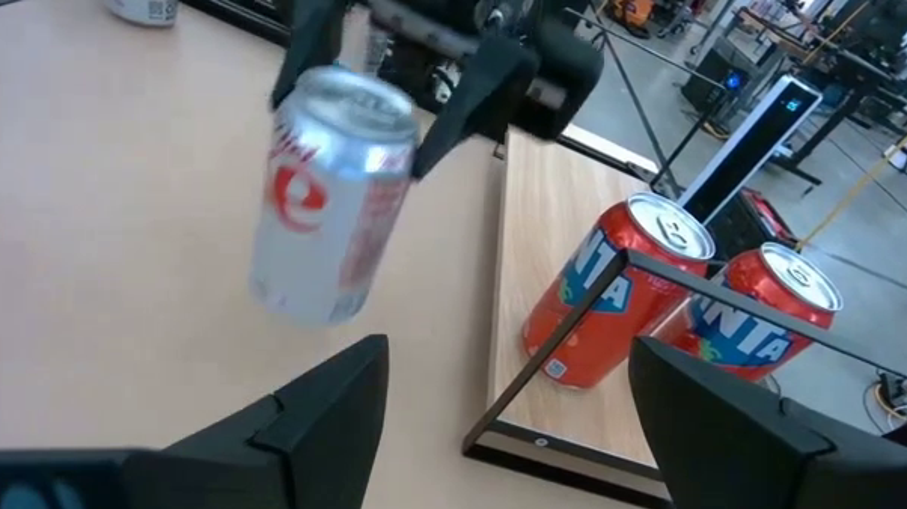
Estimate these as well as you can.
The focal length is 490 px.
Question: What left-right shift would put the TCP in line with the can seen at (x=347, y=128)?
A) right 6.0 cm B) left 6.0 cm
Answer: B) left 6.0 cm

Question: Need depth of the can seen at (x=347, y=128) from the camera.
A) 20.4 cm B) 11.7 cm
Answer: A) 20.4 cm

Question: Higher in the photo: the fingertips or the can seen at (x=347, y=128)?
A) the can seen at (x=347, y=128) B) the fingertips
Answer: A) the can seen at (x=347, y=128)

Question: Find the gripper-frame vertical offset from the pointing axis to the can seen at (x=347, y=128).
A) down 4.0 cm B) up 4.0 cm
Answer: B) up 4.0 cm

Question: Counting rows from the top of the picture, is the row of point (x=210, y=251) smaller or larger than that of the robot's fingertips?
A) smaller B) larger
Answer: A) smaller

